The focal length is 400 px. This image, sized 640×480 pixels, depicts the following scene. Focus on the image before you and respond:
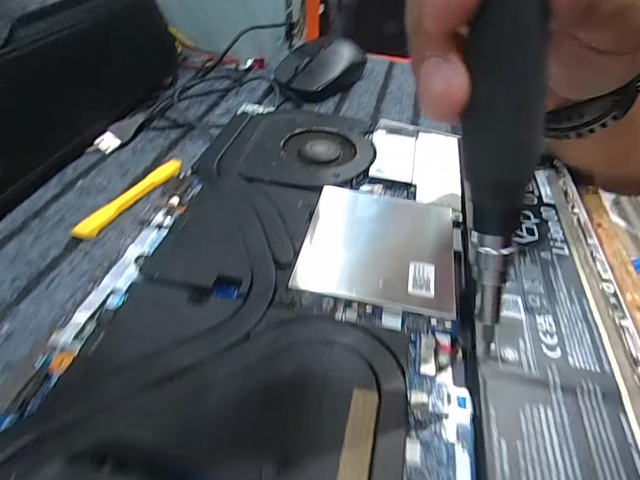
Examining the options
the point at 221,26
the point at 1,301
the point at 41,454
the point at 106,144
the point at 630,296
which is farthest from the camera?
the point at 221,26

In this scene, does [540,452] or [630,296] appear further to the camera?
[630,296]

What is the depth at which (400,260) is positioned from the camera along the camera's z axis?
0.639 ft

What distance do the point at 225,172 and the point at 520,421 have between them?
195mm

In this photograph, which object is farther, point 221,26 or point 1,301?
point 221,26

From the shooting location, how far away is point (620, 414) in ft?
0.47

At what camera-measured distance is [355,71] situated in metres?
0.38

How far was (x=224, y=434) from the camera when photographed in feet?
0.44

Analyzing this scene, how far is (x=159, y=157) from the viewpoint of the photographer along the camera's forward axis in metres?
0.29

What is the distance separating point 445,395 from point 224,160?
0.18m

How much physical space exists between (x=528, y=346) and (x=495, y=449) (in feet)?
0.16

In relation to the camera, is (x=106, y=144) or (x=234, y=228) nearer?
(x=234, y=228)

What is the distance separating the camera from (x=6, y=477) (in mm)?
123

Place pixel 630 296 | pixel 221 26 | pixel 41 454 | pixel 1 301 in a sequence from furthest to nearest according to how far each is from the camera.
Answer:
pixel 221 26 → pixel 630 296 → pixel 1 301 → pixel 41 454

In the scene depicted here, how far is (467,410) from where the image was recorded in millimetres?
148

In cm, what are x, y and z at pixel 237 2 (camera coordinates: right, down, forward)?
(-7.8, -22.6, 38.4)

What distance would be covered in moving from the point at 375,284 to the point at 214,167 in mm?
127

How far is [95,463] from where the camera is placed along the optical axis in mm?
126

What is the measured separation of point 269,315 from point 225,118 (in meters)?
0.22

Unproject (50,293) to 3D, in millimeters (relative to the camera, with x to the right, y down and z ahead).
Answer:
(-130, 26, 200)

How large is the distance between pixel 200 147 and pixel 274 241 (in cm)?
14.1

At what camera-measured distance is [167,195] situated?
0.749ft

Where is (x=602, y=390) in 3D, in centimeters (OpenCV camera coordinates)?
(11.2, 6.0, 15.1)
